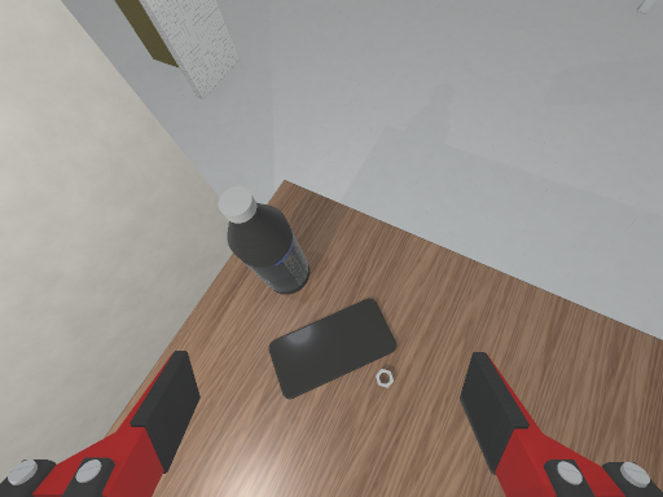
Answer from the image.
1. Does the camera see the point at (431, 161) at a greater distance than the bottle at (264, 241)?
yep
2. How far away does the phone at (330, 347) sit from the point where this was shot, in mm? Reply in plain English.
The distance between the lens and the phone at (330, 347) is 387 mm.
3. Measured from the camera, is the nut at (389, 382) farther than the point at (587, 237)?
nope
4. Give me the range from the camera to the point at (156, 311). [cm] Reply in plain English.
The distance between the lens and the point at (156, 311) is 81.5 cm.
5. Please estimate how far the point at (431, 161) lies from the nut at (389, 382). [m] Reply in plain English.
Between the point at (431, 161) and the nut at (389, 382), the distance is 1.424 m.
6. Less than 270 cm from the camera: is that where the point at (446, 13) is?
yep
